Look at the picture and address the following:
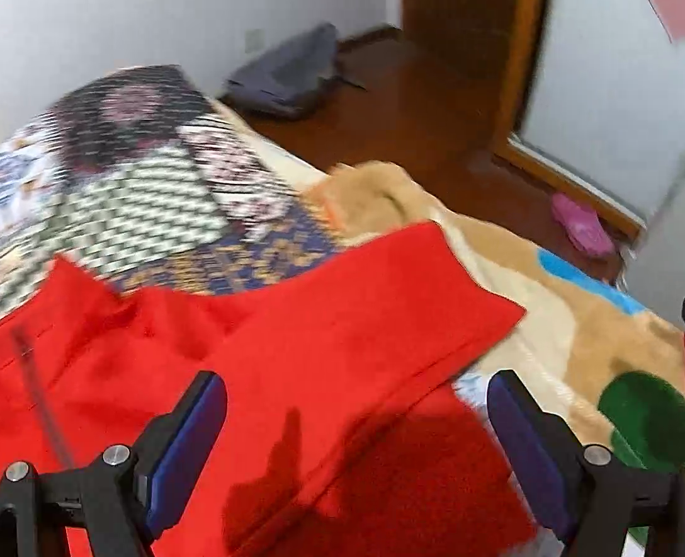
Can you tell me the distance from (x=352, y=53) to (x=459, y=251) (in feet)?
5.799

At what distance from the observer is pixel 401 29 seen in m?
1.689

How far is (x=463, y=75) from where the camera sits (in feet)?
5.007

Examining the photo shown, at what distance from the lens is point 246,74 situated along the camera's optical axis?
1204 mm

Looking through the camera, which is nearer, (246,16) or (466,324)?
(466,324)

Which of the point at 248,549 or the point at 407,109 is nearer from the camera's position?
the point at 248,549

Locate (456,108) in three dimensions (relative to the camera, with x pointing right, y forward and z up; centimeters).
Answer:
(44.0, 136.4, 66.3)

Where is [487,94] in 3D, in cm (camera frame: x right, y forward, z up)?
(60.5, 142.2, 77.5)

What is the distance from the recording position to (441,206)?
11.76 inches

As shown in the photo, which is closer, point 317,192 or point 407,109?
point 317,192

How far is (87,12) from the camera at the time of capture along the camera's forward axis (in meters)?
0.786

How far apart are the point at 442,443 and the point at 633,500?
11.1cm

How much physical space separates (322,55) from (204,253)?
3.942 ft

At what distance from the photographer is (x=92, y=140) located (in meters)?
0.422

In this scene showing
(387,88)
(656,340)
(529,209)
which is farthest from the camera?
(387,88)

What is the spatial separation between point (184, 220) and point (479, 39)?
1.616 m

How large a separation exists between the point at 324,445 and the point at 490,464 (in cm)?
7.4

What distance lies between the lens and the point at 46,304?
0.239 meters

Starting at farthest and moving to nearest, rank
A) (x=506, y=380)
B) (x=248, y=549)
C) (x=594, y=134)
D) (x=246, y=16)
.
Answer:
(x=246, y=16) > (x=594, y=134) > (x=248, y=549) > (x=506, y=380)

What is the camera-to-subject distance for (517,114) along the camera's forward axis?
100.4 centimetres

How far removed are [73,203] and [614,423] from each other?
1.777 ft

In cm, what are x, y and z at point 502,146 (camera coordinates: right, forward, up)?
(50.4, 110.8, 42.0)

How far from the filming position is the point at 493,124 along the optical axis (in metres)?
1.294
